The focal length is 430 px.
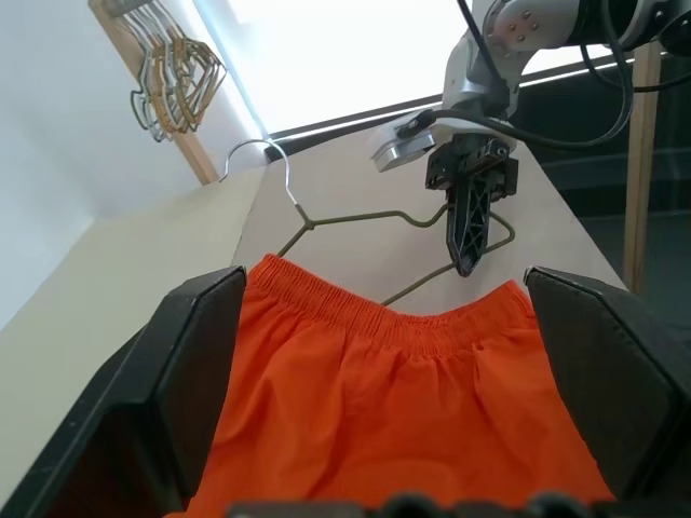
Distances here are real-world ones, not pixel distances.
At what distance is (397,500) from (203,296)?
4.8 cm

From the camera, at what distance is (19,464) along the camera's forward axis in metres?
0.439

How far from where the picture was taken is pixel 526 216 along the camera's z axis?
1.436ft

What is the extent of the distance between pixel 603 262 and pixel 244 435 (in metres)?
0.324

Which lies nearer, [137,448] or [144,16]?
[137,448]

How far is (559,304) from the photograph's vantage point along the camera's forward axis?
9.1 cm

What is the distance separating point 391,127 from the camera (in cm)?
37.3

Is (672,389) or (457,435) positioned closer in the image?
(672,389)

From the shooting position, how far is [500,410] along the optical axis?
27.3 cm

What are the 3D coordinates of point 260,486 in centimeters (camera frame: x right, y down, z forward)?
(-5.9, 15.6, 28.6)

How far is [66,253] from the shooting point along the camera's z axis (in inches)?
33.23

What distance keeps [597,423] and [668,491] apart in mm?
15

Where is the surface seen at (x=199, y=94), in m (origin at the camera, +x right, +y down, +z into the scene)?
(-0.282, -0.310, 0.808)

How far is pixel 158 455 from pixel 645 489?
0.075 metres

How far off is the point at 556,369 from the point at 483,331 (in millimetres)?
247

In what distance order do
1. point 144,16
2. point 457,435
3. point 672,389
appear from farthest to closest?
1. point 144,16
2. point 457,435
3. point 672,389

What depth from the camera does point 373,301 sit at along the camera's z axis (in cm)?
38.6

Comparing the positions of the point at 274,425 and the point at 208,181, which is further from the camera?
the point at 208,181

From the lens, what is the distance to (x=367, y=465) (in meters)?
0.285

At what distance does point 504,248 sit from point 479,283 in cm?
5.0

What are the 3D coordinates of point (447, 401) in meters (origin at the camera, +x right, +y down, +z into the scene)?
(0.070, 0.102, 0.298)

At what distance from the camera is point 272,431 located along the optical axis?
0.311m

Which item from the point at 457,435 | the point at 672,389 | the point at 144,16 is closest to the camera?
the point at 672,389
